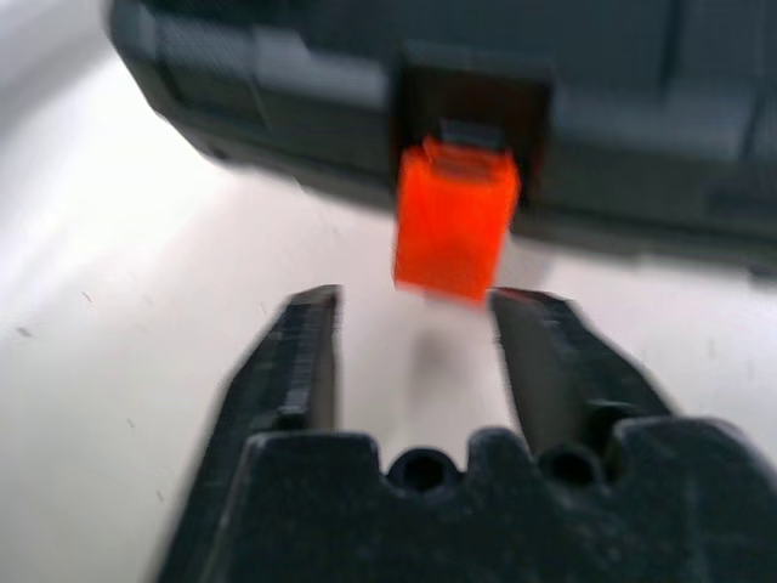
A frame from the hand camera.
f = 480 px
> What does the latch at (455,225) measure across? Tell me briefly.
3 centimetres wide.
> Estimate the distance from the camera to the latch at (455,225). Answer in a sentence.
The camera is 11 centimetres from the latch at (455,225).
